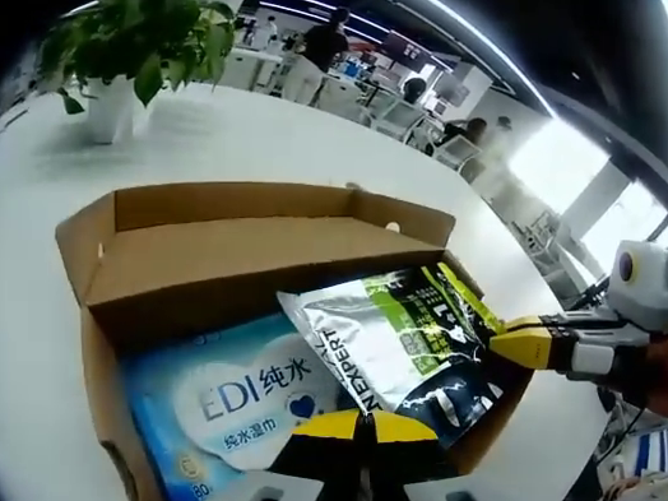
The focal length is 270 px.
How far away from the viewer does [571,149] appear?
297.6 centimetres

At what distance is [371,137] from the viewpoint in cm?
86.6

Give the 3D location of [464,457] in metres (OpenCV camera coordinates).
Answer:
(0.068, 0.109, 0.099)

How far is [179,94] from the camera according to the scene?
57.9 cm

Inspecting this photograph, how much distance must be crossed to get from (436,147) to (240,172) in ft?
9.151

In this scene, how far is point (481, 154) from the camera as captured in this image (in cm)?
282.0

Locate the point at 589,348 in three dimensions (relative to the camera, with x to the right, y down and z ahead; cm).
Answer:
(16.5, 5.8, 10.5)

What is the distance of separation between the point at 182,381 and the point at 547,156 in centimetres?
529.6

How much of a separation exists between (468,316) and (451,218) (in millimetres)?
122

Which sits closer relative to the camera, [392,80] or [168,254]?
[168,254]

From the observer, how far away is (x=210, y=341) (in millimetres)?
149

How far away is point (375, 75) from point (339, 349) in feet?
10.725

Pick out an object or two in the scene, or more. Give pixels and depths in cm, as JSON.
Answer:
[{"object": "blue wipes pack", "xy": [233, 394], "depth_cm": 13.4}]

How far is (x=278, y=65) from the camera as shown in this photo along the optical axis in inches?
91.35

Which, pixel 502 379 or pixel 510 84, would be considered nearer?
pixel 502 379

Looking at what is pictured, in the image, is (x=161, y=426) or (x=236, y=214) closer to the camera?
(x=161, y=426)

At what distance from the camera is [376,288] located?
0.167 meters

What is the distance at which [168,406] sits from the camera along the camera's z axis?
0.113 meters
